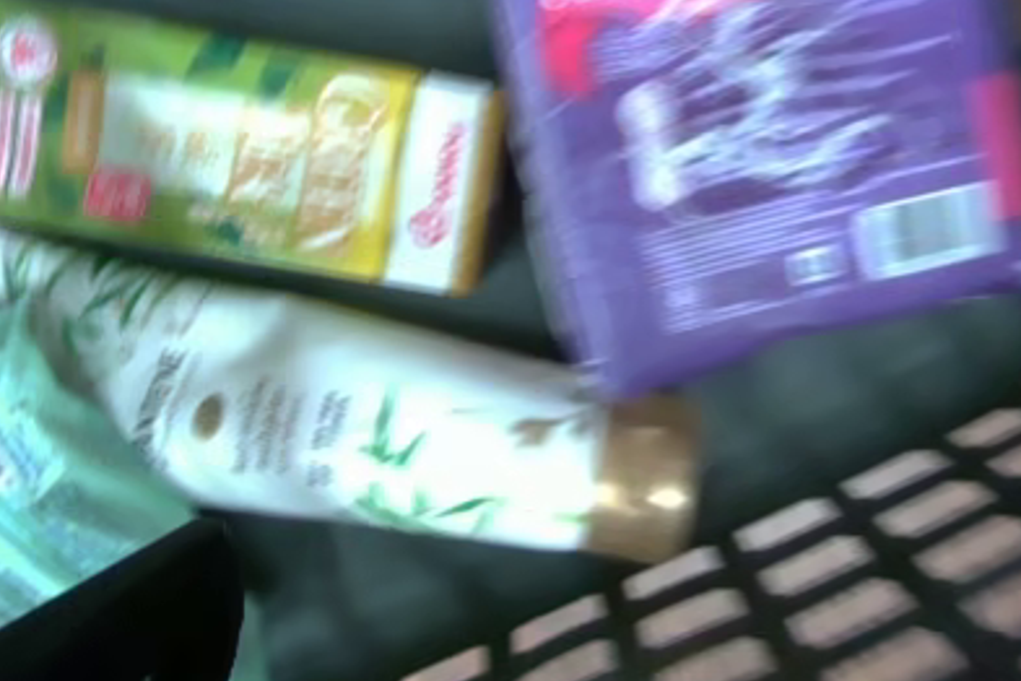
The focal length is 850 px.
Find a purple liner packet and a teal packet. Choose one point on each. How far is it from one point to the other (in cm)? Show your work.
Purple liner packet: at (778, 152), depth: about 20.7 cm
Teal packet: at (3, 487), depth: about 20.0 cm
Difference across the image: about 20.3 cm
Depth difference = 20.7 - 20.0 = 0.7 cm
Distance = sqrt(difference across the image^2 + depth difference^2) = sqrt(20.3^2 + 0.7^2) = 20.3 cm
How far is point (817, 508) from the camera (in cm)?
25.0
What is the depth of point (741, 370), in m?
0.27
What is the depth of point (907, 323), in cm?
27.1
